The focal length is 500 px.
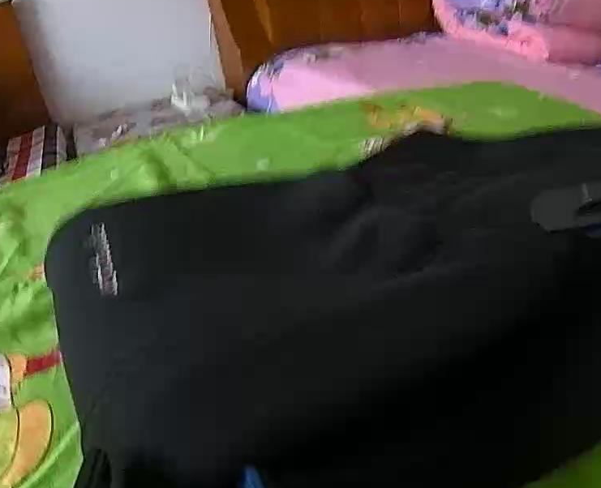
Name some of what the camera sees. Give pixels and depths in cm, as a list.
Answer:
- pants (380, 310): 14.3 cm
- pink quilt (526, 10): 137.4 cm

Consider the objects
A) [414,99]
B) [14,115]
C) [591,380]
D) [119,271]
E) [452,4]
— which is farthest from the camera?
[452,4]

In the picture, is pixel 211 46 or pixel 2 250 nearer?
pixel 2 250

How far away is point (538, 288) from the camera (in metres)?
0.16

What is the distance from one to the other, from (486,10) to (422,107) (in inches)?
48.10

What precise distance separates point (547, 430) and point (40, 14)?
166.2cm

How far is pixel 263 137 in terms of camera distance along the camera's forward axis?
0.53 meters

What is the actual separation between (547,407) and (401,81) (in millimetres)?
1080

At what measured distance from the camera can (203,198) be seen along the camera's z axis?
0.789 ft

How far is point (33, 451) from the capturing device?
0.614ft

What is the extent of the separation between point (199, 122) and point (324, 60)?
0.40 meters

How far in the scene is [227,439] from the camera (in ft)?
0.36

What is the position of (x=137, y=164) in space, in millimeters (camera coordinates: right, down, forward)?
(-163, -85, 494)

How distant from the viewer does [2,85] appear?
1315 millimetres

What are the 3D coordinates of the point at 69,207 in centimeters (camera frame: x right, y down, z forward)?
(-20.6, -3.9, 42.2)

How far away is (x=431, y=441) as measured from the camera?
136mm

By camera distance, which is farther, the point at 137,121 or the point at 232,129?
the point at 137,121

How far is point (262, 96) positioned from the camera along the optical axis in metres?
1.45
